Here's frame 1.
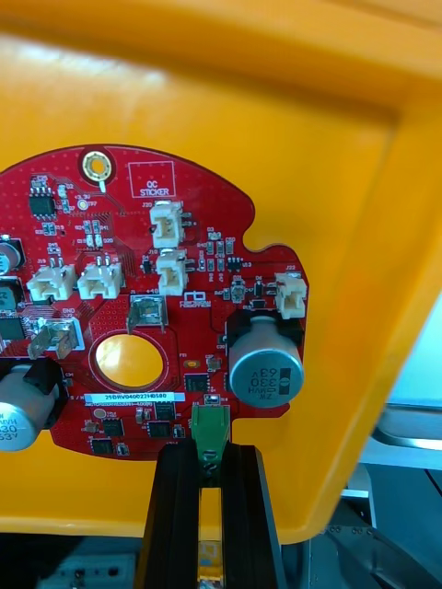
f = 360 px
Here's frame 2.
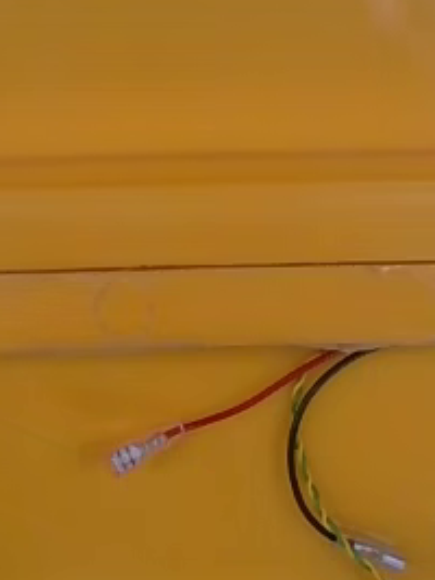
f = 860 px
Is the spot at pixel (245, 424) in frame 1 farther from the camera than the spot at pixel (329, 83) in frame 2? Yes.
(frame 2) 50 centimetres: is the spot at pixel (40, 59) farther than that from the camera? No.
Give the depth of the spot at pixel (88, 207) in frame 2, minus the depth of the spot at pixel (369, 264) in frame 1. -4.0 centimetres.
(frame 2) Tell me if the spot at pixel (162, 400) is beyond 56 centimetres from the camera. No.
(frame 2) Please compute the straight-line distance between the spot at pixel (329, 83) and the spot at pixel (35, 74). Around 7.4 centimetres.
